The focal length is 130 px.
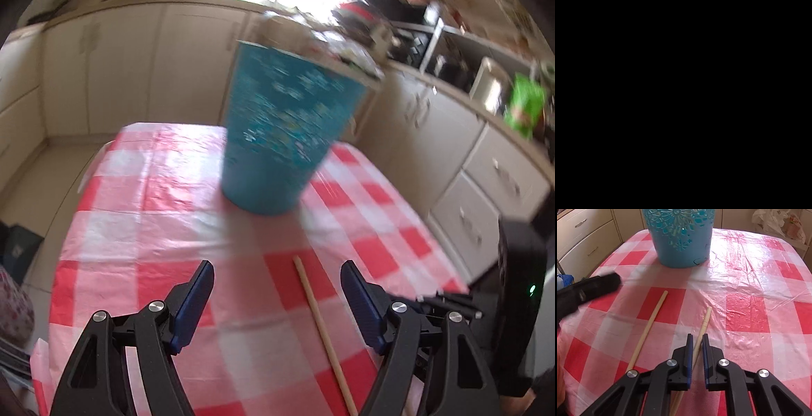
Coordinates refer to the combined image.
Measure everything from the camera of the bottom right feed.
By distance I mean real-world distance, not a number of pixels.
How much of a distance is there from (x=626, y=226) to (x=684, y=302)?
1.403m

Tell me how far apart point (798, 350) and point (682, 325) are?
0.478ft

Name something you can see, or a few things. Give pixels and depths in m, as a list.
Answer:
- teal cut-out bucket [678,218]: 0.131 m
- red-and-white checked tablecloth [759,297]: 0.154 m

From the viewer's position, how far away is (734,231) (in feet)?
0.947

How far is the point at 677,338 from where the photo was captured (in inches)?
5.39

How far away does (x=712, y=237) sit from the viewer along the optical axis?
269 millimetres

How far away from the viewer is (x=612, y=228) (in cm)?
100.2

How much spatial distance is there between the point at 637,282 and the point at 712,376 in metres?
0.183

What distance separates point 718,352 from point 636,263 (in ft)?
0.747

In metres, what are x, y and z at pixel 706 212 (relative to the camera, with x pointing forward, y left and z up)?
(0.132, -0.026, 0.136)

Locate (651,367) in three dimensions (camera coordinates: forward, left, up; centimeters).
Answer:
(12.0, 3.5, -5.7)

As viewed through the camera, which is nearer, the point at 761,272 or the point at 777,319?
the point at 777,319

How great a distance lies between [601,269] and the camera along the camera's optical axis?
242 millimetres

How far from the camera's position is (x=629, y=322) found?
0.156 metres

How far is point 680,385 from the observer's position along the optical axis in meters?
0.064

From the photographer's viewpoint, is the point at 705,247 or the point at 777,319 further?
the point at 705,247

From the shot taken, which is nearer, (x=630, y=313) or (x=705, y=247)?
(x=630, y=313)

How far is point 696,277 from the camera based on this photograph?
0.621 feet
